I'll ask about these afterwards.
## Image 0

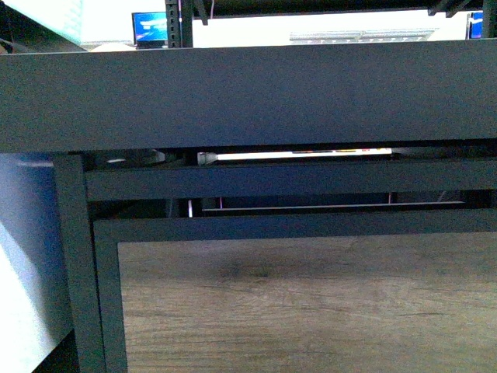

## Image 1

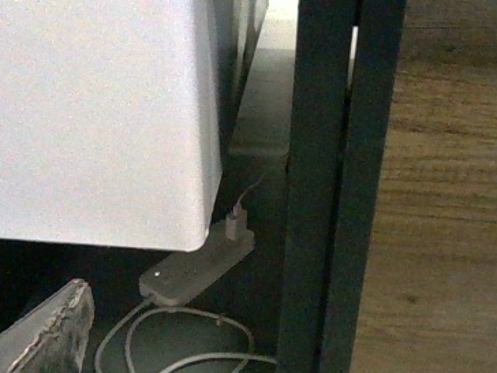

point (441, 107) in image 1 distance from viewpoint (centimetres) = 39
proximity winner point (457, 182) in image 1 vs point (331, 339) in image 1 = point (457, 182) in image 1
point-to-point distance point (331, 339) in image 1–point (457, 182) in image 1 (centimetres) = 21
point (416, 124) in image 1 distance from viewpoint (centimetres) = 40
